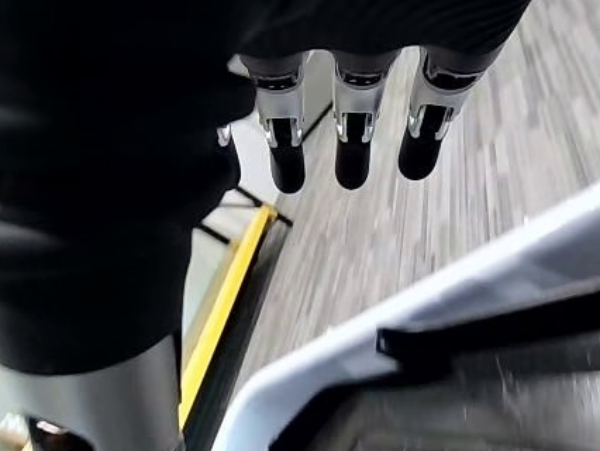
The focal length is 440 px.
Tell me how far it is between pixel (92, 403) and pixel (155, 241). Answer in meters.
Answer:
About 0.030 metres.
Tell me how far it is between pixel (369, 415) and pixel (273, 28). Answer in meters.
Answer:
About 0.247 metres.
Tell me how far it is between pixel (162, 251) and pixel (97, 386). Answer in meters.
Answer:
About 0.025 metres.
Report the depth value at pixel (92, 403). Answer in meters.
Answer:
About 0.070 metres.
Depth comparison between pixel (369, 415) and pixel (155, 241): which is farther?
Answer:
Pixel (369, 415).
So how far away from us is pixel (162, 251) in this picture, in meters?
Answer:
About 0.064 metres.
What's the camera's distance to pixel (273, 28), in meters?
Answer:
About 0.077 metres.
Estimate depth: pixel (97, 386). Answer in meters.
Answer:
About 0.069 metres.
